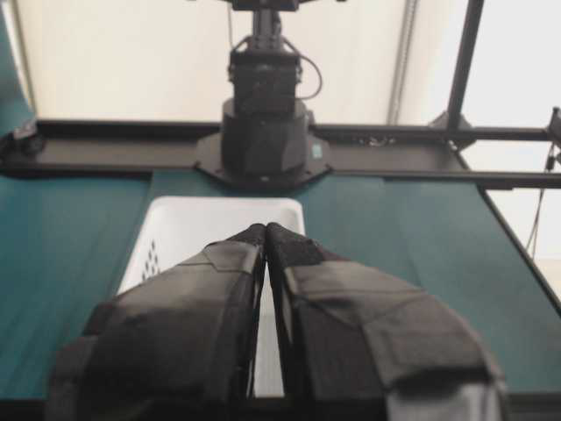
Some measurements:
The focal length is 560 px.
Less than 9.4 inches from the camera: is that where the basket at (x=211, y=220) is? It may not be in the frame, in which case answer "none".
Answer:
no
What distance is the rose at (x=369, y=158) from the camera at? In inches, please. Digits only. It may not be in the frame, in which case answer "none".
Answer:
none
